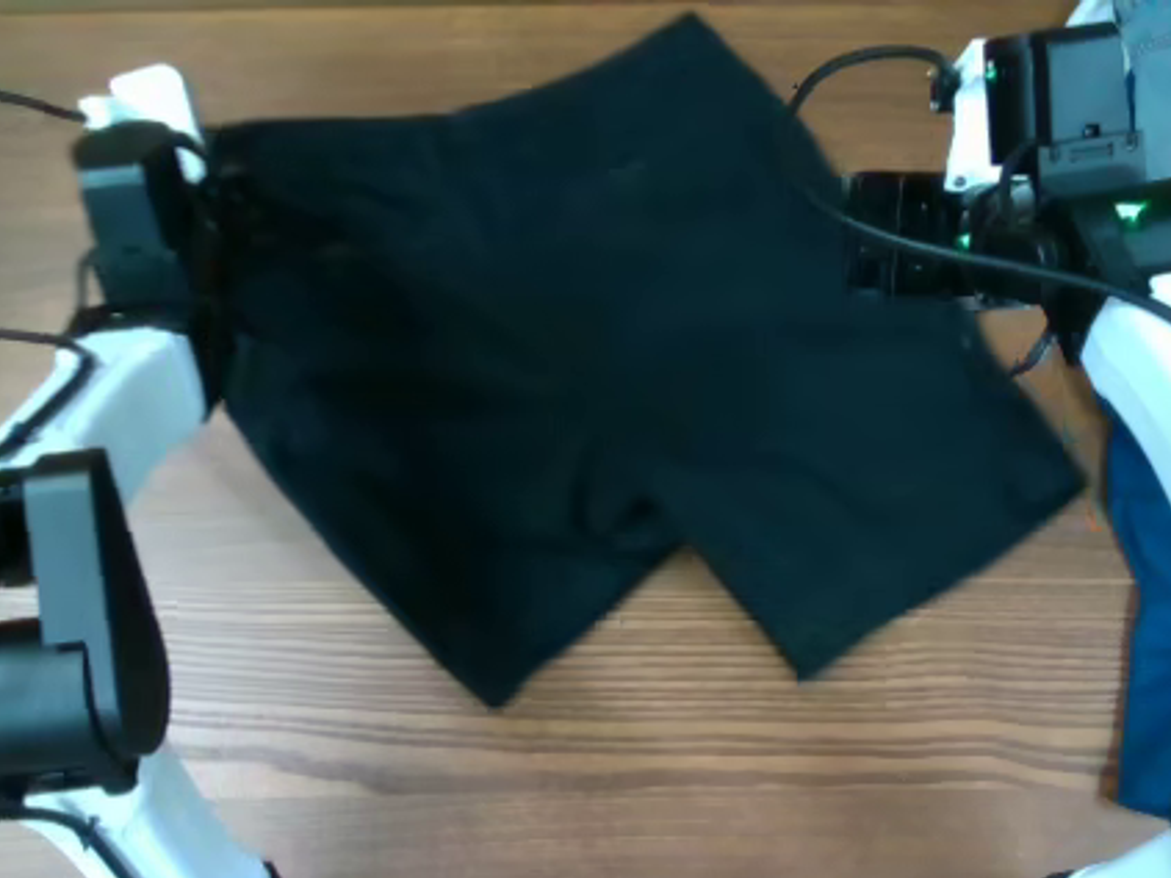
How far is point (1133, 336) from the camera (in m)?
0.51
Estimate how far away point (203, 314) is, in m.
0.71
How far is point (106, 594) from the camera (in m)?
0.48
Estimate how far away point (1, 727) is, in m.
0.48
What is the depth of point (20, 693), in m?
0.48
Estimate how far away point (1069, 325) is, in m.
0.55
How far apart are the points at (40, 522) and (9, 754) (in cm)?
9.2
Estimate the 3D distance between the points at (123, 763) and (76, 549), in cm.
9.0
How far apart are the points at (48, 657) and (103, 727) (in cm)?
3.4
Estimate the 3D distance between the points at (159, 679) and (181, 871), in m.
0.12
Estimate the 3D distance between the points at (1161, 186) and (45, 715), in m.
0.51
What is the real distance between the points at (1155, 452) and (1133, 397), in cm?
2.5
